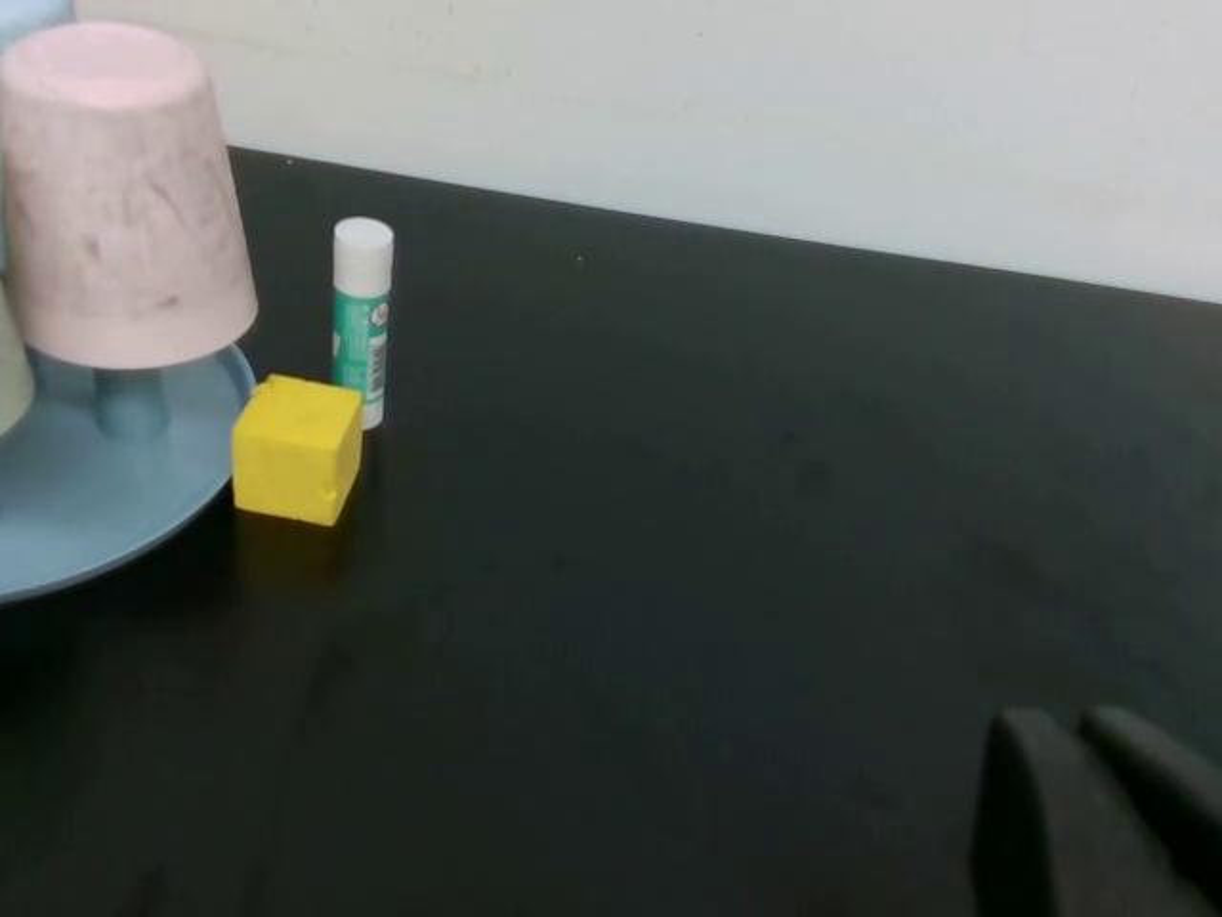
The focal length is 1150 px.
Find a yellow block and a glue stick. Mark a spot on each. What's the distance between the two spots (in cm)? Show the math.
Yellow block: at (298, 428), depth ~ 36.0 cm
Glue stick: at (363, 239), depth ~ 37.4 cm
Gap across the image ~ 6.4 cm
Depth gap = 37.4 - 36.0 = 1.4 cm
Total distance = sqrt(gap across the image**2 + depth gap**2) = sqrt(6.4**2 + 1.4**2) = 6.6 cm
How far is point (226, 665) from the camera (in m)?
0.327
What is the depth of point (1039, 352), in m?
0.543
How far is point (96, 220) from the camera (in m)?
0.304
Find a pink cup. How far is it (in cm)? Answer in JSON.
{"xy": [128, 262], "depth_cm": 31.3}
